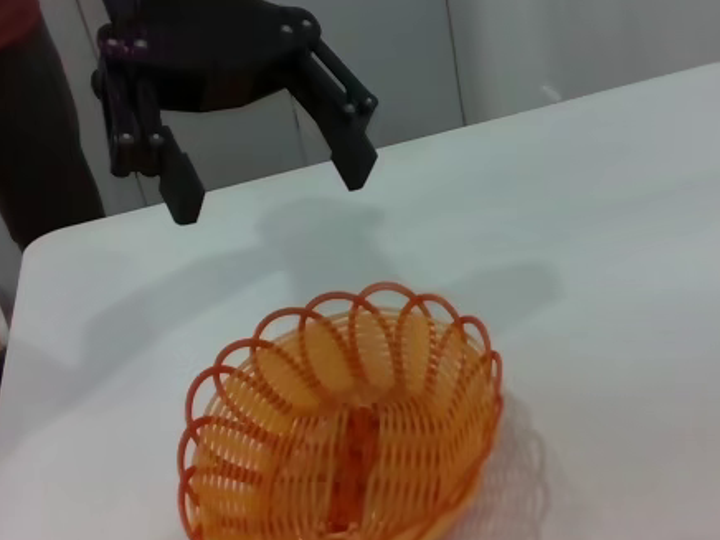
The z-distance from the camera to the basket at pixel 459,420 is 45.1 centimetres.
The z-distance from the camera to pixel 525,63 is 163.9 centimetres.
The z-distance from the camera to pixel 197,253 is 68.8 centimetres.
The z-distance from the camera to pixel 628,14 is 118.7 centimetres.
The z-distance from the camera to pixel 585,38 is 135.3 centimetres.
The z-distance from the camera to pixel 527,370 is 51.9 centimetres.
